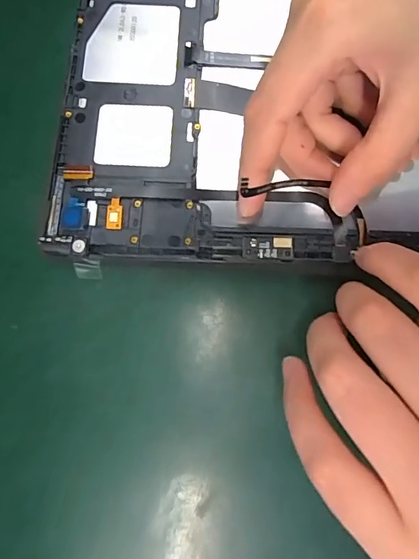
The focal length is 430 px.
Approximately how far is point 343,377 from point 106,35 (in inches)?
6.79

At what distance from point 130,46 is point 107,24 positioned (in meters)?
0.016

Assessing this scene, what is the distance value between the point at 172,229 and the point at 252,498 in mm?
108

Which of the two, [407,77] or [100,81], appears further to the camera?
[100,81]

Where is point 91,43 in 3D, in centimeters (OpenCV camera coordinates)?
(-5.6, -11.1, 18.0)

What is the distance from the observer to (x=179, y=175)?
0.179 m

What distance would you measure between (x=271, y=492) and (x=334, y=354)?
76 mm

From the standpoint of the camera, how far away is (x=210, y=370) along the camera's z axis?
0.195 m

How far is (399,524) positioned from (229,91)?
0.528 feet

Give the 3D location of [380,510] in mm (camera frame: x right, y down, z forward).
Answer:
(49, 59, 139)

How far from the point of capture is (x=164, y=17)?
17.9 cm

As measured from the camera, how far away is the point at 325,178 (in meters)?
0.169

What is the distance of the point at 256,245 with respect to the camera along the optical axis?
178mm

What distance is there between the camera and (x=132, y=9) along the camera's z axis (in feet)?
0.588

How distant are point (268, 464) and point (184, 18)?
7.75 inches

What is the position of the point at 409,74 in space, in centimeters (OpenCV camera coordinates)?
(7.1, -7.3, 13.2)

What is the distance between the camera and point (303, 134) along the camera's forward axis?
0.531 feet

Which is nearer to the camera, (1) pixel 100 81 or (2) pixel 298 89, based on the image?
(2) pixel 298 89

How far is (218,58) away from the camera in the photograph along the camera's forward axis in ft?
0.583

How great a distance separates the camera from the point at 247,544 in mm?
195
